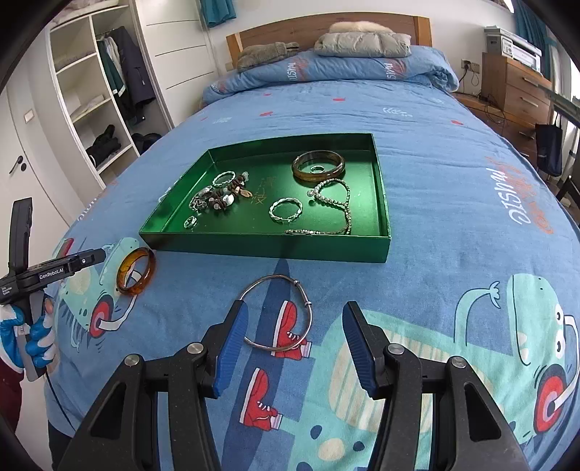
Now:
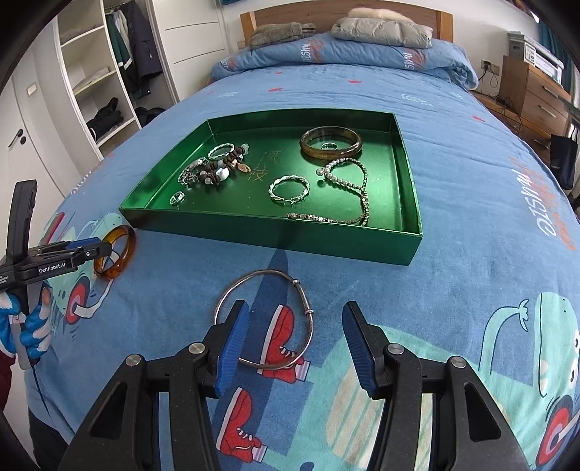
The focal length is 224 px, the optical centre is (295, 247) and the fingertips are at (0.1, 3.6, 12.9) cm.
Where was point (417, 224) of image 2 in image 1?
[386, 229]
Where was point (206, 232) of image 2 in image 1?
[218, 249]
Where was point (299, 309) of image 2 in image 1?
[300, 303]
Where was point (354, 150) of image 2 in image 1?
[338, 171]
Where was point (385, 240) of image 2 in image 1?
[364, 244]
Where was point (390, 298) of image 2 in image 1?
[371, 289]
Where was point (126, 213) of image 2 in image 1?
[144, 237]
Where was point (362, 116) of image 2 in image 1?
[344, 139]
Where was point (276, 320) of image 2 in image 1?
[283, 312]
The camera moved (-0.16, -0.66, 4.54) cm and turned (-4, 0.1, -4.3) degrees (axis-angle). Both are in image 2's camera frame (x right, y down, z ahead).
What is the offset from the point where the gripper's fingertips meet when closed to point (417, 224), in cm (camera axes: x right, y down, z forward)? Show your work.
Match in image 1: (386, 229)
Lens distortion: too large to triangulate
Depth by eye ≈ 13.3 cm
Right of the camera ≈ 8.1 cm
Down from the camera ≈ -1.5 cm
Offset = (right, down, depth) − fingertips = (8.1, -1.5, 13.3) − (0.1, 3.6, 12.9) = (8.0, -5.1, 0.4) cm
Would the fingertips close on that exact spot? no
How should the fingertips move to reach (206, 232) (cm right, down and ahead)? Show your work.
Match in image 1: (218, 249)
Lens distortion: too large to triangulate
Depth by eye ≈ 18.4 cm
Right of the camera ≈ -7.7 cm
Down from the camera ≈ -1.3 cm
Offset = (right, down, depth) − fingertips = (-7.7, -1.3, 18.4) − (0.1, 3.6, 12.9) = (-7.8, -4.9, 5.5) cm
Would the fingertips close on that exact spot? no
